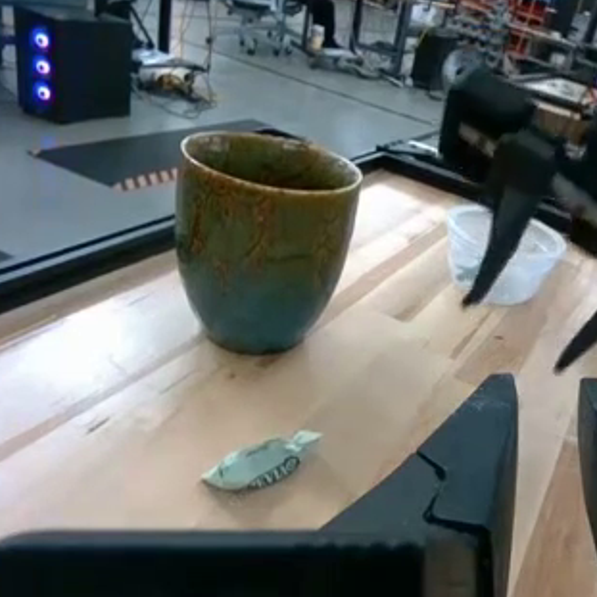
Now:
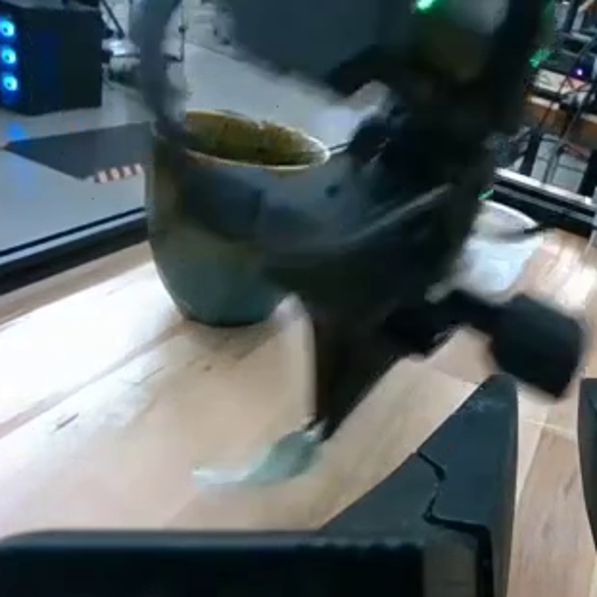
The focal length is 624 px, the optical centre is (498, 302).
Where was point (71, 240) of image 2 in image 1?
[102, 248]
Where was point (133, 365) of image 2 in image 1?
[160, 372]
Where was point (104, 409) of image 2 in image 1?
[133, 414]
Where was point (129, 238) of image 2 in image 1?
[157, 247]
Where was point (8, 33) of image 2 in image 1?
[43, 44]
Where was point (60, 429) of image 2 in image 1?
[91, 432]
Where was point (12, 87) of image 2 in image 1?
[45, 96]
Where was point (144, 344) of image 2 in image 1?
[171, 351]
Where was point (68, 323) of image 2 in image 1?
[99, 329]
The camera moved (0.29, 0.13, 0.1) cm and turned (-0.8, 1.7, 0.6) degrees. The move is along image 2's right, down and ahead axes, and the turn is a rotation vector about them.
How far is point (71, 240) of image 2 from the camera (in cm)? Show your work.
In image 1: (102, 248)
Lens distortion: small
With the camera's turn undone = (102, 248) rotated by (0.8, -1.7, -0.6) degrees = (74, 242)
Shift in x = 74 − 71 = 3 px, too small to triangulate
Depth by eye ≈ 41.4 cm
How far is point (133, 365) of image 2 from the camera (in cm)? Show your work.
In image 1: (160, 372)
Lens distortion: small
With the camera's turn undone = (160, 372) rotated by (0.8, -1.7, -0.6) degrees = (137, 368)
Shift in x = 137 − 133 = 4 px, too small to triangulate
Depth by eye ≈ 34.5 cm
